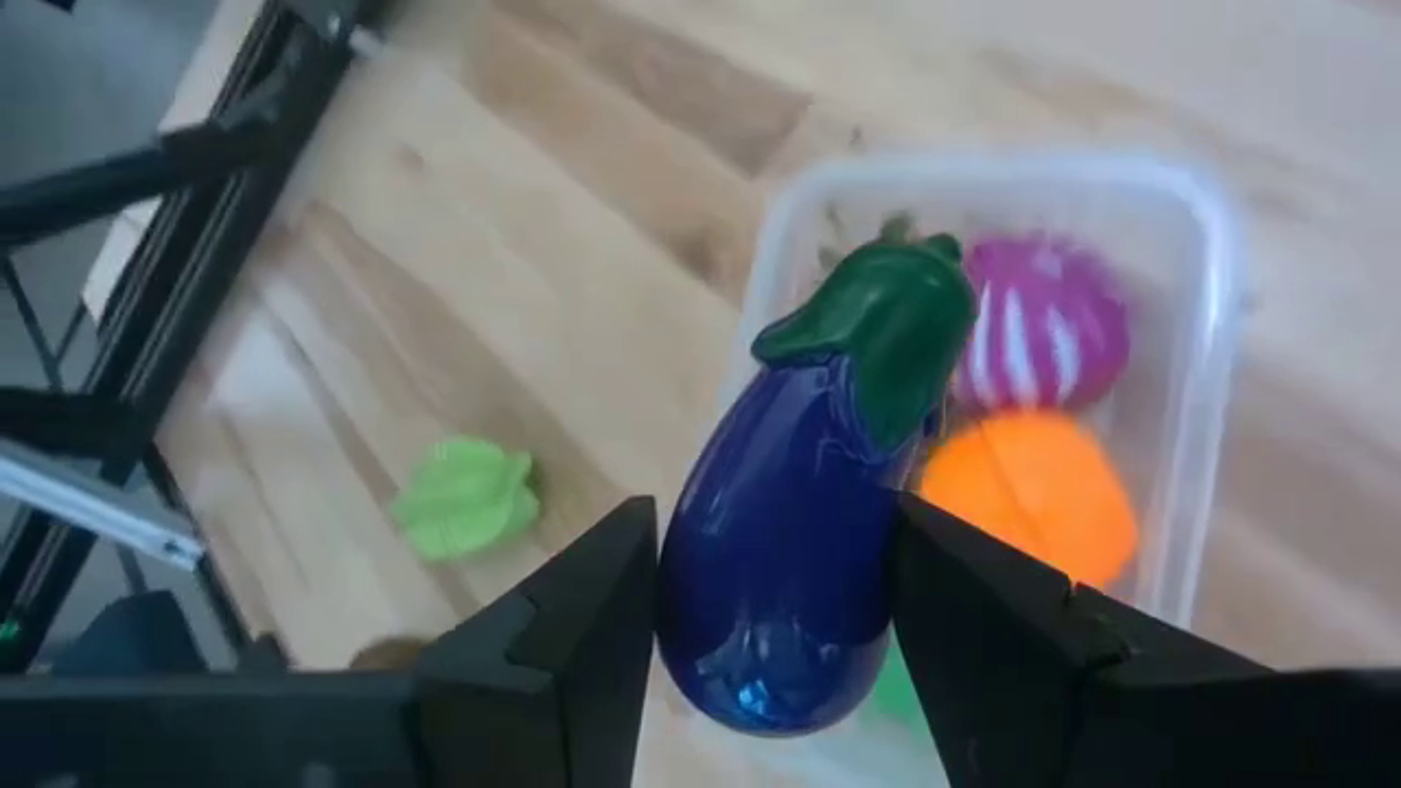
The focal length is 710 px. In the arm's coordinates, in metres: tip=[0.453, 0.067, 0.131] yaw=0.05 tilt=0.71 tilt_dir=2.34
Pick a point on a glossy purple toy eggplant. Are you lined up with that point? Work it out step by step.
Glossy purple toy eggplant: pixel (800, 537)
Going straight down, the gripper lands at: (771, 520)
Offset right in the picture ≈ 0.011 m
Offset up in the picture ≈ -0.003 m
Picture right, in the arm's axes = (cos(yaw), sin(yaw)) = (cos(0.05), sin(0.05)) = (0.999, 0.050)
Picture up, in the arm's axes = (-sin(yaw), cos(yaw)) = (-0.050, 0.999)
Move = offset right × picture right + offset up × picture up = 0.011 × (0.999, 0.050) + (-0.003) × (-0.050, 0.999) = (0.011, -0.002) m
Goal = tip + move = (0.453, 0.067) + (0.011, -0.002) = (0.464, 0.065) m
Distance to move = √(0.011² + (-0.002)²) = 0.011 m
Lined up (within 0.02 m)? 0.011 < 0.02, so yes
